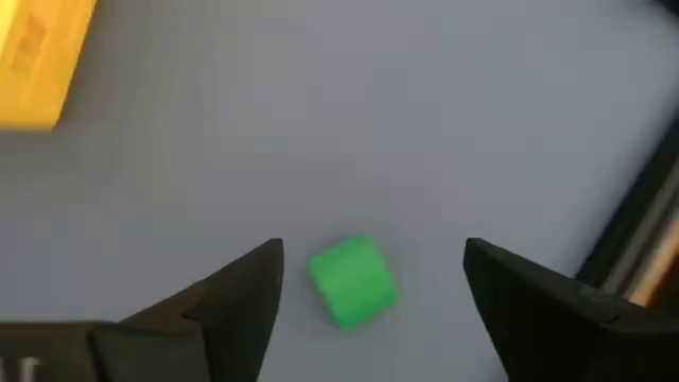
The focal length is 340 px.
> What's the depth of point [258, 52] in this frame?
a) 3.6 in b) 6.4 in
b
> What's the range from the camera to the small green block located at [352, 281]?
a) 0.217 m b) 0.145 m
b
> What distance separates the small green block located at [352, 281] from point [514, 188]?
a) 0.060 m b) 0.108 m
b
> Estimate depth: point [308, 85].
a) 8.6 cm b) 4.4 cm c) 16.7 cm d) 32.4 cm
c
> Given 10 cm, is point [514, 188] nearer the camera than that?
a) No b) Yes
a
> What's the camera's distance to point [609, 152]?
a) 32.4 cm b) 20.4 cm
b
